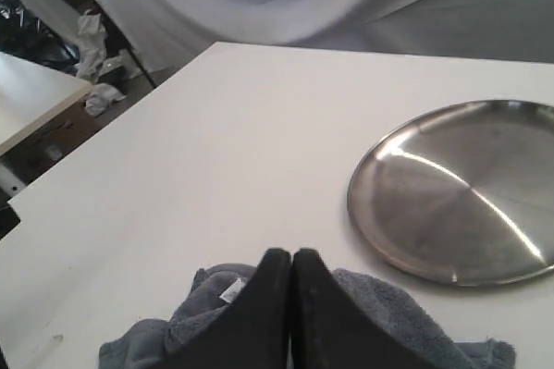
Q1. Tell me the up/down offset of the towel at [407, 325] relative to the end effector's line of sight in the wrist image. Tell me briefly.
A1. 162 mm down in the tool frame.

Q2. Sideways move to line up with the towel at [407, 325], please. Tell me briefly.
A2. 96 mm to the right or so.

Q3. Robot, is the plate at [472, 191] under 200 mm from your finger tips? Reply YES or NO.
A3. NO

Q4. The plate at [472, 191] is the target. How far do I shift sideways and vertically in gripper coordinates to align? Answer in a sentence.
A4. It's 198 mm to the right and 108 mm down in the gripper's frame.

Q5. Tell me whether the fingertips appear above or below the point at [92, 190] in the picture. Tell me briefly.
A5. The fingertips appear below the point at [92, 190] in the picture.

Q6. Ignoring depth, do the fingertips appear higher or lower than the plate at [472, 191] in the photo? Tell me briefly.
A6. The fingertips are lower in the photo.

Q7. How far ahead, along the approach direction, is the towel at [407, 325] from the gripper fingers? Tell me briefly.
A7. I'd say 196 mm.

